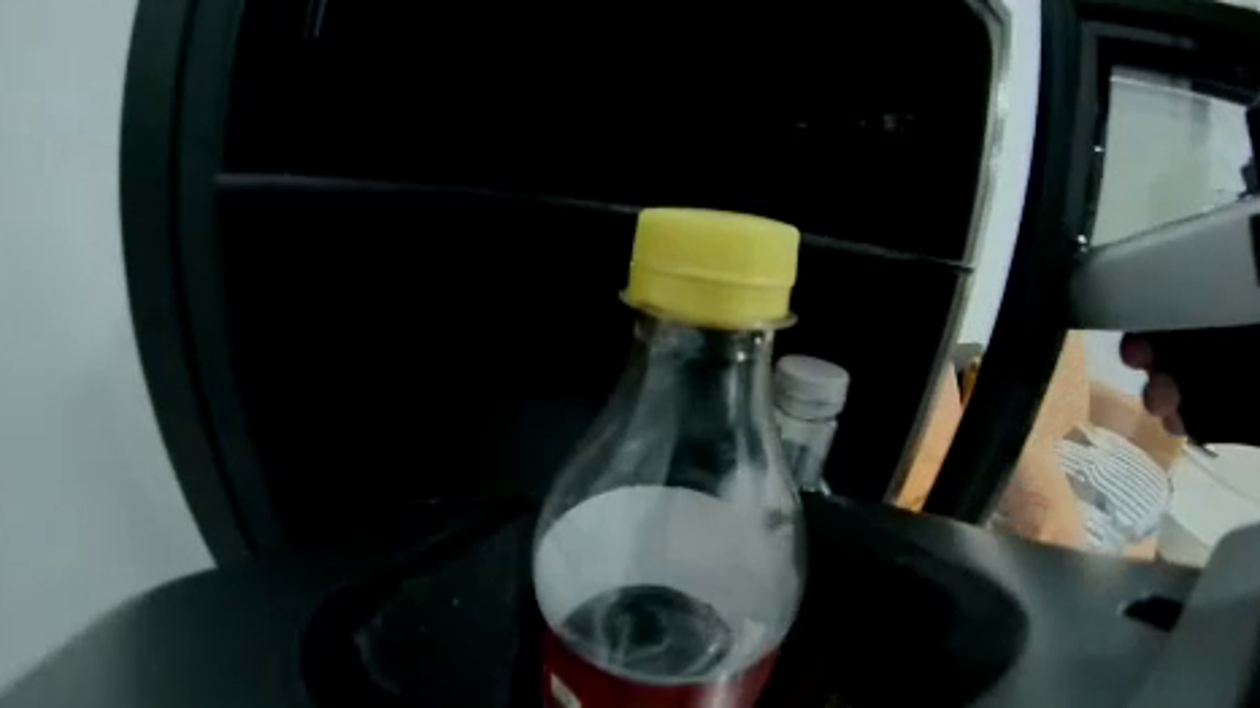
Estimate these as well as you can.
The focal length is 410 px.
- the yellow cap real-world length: 2.7 centimetres.
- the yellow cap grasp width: 1.8 centimetres.
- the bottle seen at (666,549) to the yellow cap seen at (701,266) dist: 4.7 centimetres.
